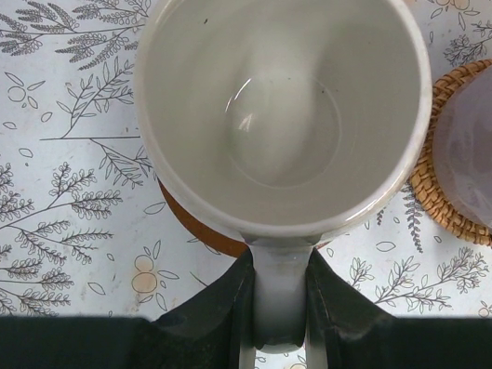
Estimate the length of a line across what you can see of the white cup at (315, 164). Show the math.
Actual size ≈ 6.8 cm
Edges: (153, 164), (413, 164)
Size in the image = 413 - 153 = 260 px
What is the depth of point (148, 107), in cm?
9.4
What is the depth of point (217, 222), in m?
0.096
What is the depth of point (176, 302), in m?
0.186
